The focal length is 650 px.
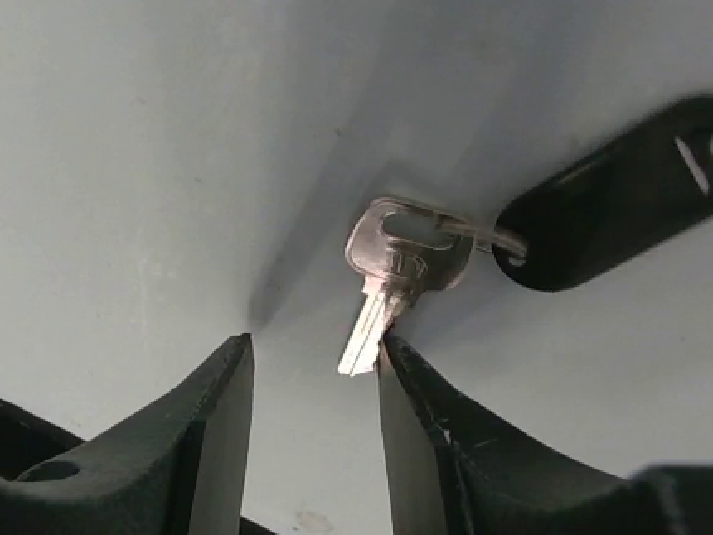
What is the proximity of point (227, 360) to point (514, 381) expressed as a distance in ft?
0.224

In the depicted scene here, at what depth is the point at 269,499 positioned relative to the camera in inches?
7.74

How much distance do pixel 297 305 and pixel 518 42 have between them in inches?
2.87

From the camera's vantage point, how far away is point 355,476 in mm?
182

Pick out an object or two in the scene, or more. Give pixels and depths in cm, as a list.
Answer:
- black-headed key (407, 264): 13.4 cm

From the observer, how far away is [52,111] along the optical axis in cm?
12.8

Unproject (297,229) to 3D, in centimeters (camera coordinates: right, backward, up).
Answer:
(-1.2, -13.6, 0.8)

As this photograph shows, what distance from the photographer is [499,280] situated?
135mm

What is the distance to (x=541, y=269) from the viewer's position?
0.128 metres

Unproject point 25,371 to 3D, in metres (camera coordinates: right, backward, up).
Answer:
(-0.095, -0.180, -0.030)

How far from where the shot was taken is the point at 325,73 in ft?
0.378

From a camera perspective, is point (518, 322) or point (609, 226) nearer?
point (609, 226)

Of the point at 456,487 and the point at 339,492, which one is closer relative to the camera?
the point at 456,487

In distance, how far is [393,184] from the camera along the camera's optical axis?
126mm

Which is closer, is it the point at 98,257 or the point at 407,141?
the point at 407,141

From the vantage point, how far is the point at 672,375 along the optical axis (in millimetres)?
142

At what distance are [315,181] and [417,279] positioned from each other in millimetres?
29

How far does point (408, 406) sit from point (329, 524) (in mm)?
116
